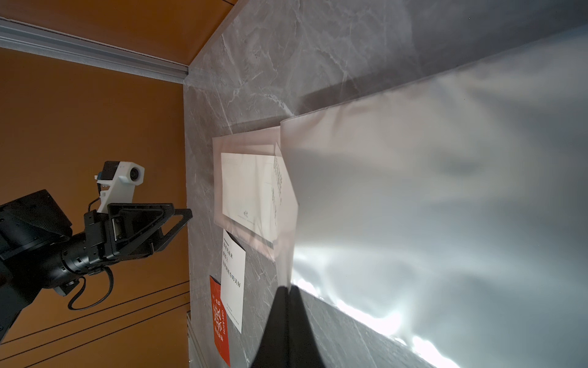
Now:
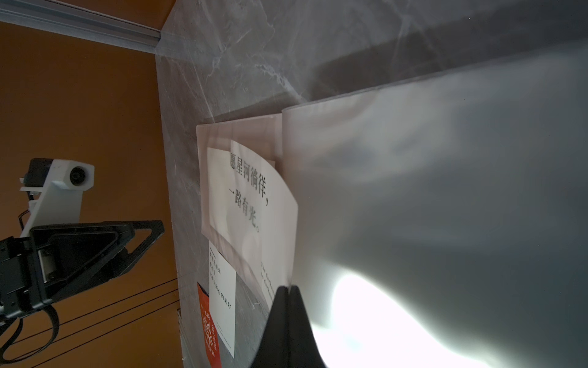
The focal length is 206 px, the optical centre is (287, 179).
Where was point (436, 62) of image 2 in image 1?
[359, 95]
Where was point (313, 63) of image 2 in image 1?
[300, 94]
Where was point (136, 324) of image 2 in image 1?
[149, 322]
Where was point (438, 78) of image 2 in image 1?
[349, 103]
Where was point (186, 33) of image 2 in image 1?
[213, 70]
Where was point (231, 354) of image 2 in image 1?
[239, 330]
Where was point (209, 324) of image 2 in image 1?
[219, 310]
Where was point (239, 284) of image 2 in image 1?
[248, 262]
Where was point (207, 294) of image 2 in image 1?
[218, 283]
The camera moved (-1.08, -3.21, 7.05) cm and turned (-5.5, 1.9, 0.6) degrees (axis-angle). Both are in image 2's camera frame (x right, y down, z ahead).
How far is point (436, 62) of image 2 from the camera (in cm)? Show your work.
In image 1: (359, 95)
Lens distortion: small, but non-square pixels can throw off triangulation
Estimated depth: about 8.2 cm
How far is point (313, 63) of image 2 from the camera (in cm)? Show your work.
In image 1: (300, 94)
Lens distortion: small, but non-square pixels can throw off triangulation
Estimated depth: about 12.9 cm
